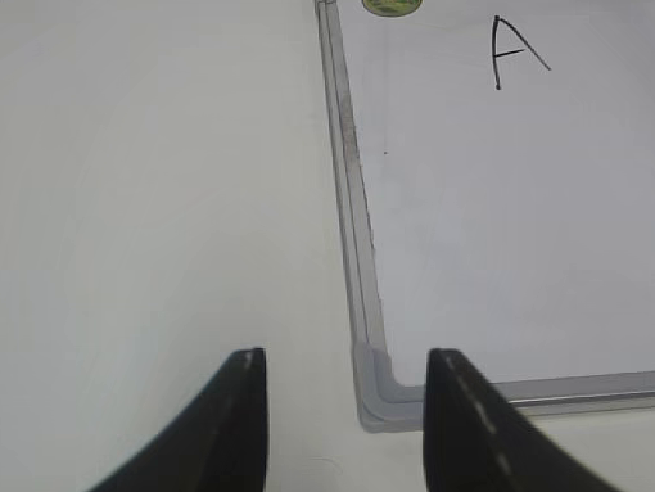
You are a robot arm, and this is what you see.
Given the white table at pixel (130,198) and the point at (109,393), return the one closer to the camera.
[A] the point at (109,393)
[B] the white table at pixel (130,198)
[A] the point at (109,393)
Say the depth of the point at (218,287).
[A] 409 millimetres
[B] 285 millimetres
[A] 409 millimetres
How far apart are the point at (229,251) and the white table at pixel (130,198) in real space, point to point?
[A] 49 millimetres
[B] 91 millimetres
[B] 91 millimetres
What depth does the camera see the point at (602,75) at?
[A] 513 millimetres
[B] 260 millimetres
[A] 513 millimetres
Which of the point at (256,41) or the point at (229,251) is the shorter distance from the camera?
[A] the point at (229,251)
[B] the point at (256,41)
[A] the point at (229,251)
